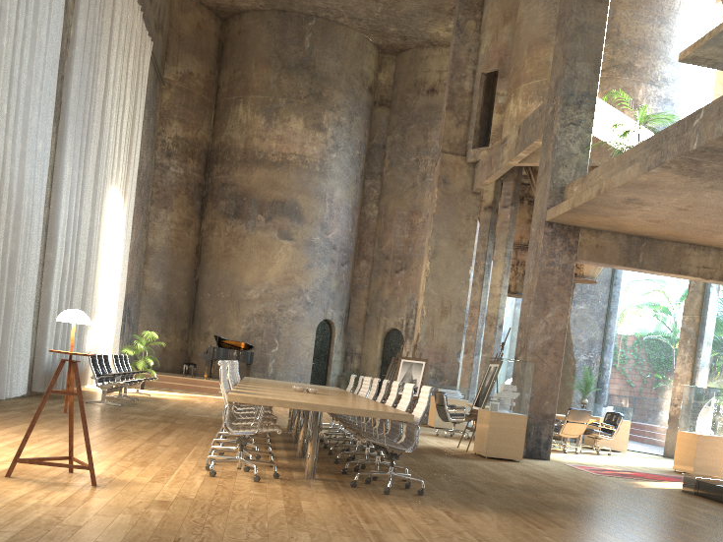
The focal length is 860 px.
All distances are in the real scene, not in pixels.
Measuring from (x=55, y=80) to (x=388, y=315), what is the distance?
15415mm

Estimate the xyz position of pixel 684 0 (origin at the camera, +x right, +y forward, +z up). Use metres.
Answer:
(6.37, 17.89, 5.26)

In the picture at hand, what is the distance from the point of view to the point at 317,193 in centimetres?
2759

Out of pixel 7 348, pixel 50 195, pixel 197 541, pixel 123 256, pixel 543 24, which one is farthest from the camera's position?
pixel 123 256

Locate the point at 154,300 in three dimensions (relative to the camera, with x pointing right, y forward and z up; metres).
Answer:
(-6.27, 26.97, -0.94)

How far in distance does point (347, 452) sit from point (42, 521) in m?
5.16

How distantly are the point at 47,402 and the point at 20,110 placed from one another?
4384 mm

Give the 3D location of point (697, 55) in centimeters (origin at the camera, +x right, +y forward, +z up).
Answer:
(483, 1287, 305)

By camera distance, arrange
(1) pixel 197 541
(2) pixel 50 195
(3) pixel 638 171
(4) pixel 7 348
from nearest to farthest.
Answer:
1. (1) pixel 197 541
2. (3) pixel 638 171
3. (4) pixel 7 348
4. (2) pixel 50 195

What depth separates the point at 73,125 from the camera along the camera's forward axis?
621 inches

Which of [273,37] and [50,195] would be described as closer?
[50,195]

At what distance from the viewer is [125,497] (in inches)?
237

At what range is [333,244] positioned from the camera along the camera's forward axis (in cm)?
2791

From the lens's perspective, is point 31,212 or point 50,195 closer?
point 31,212

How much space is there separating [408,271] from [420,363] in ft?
29.9

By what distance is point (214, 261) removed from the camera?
90.8ft

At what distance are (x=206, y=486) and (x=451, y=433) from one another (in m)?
10.8

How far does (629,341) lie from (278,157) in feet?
58.3

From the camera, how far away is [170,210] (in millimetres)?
27436

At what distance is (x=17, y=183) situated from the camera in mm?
12720

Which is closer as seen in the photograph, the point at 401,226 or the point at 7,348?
the point at 7,348

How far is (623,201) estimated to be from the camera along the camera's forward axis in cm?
1209

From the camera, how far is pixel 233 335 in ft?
88.3
